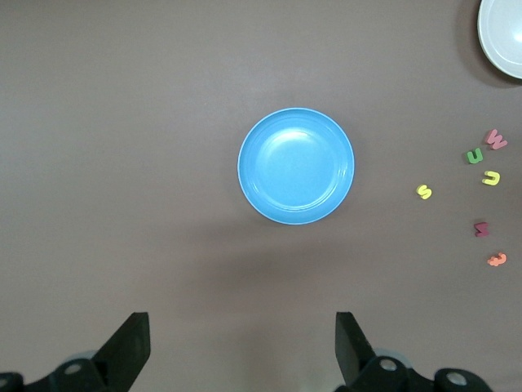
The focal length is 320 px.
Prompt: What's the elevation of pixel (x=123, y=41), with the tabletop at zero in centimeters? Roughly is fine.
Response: 0 cm

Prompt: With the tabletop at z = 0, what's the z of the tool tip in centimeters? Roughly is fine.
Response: 41 cm

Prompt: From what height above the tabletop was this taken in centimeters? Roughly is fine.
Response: 56 cm

